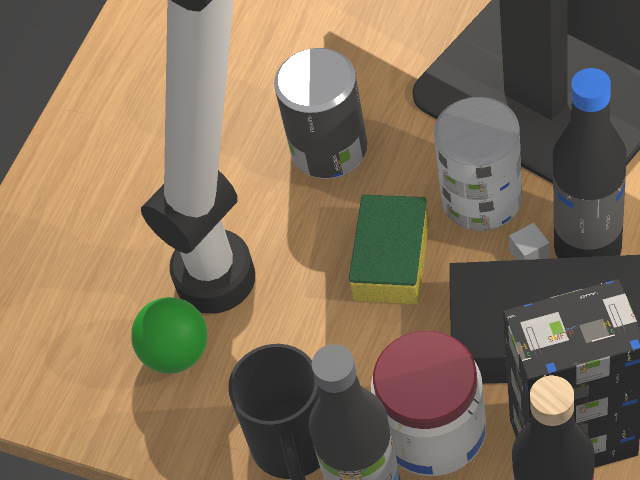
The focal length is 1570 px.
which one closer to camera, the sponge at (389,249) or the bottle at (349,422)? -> The bottle.
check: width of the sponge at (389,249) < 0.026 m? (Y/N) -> N.
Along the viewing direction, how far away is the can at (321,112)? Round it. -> About 1.4 m.
